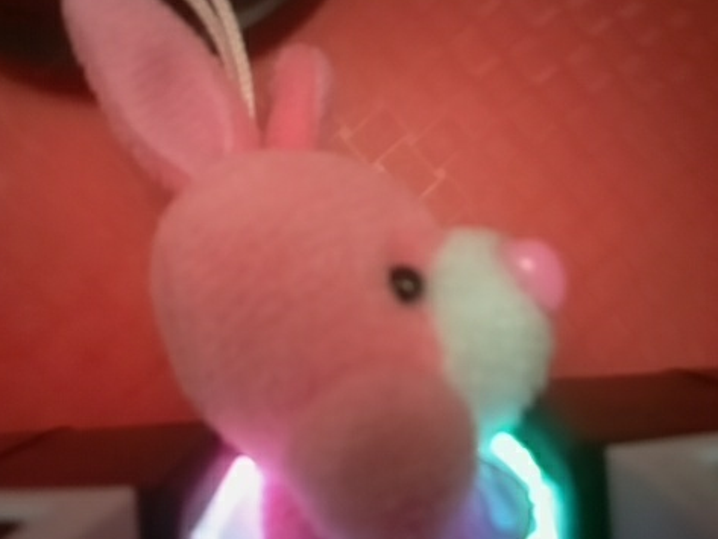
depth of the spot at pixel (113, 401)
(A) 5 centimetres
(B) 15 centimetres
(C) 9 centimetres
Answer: C
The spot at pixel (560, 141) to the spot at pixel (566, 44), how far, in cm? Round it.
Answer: 2 centimetres
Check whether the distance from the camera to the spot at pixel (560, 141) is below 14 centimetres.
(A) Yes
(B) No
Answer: A
